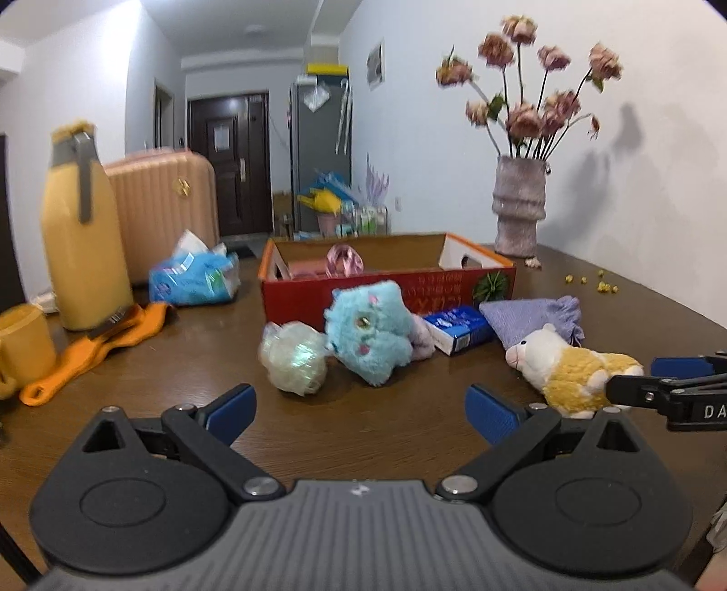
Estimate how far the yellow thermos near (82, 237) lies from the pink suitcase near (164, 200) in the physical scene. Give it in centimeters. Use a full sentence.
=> The vector from the pink suitcase near (164, 200) to the yellow thermos near (82, 237) has a length of 18.2 centimeters.
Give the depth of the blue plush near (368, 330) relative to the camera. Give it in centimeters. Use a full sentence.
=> In this image, the depth of the blue plush near (368, 330) is roughly 29.0 centimeters.
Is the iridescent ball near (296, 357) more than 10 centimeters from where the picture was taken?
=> Yes.
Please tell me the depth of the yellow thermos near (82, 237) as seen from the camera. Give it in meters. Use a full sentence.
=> The estimated depth of the yellow thermos near (82, 237) from the camera is 0.348 meters.
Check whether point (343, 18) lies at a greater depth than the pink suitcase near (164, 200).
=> Yes.
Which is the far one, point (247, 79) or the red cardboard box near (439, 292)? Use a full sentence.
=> Between point (247, 79) and the red cardboard box near (439, 292), the more distant from the lens is point (247, 79).
